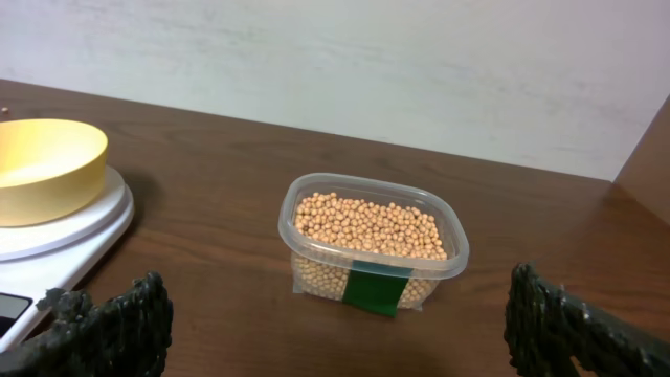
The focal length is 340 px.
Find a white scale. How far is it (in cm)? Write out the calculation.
Location: (52, 250)
Endpoints: (22, 227), (79, 281)
Size in the image = √((79 − 22)² + (281 − 227)²) = 79 px
Physical size ≈ 6.0 cm
Depth = focal length × physical size ÷ size in the image = 340 × 6.0 ÷ 79 = 25.8 cm
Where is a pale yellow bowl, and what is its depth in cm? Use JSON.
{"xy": [52, 148], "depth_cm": 31.5}
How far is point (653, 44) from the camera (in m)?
0.540
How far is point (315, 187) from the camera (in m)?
0.335
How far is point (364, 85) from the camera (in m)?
0.576
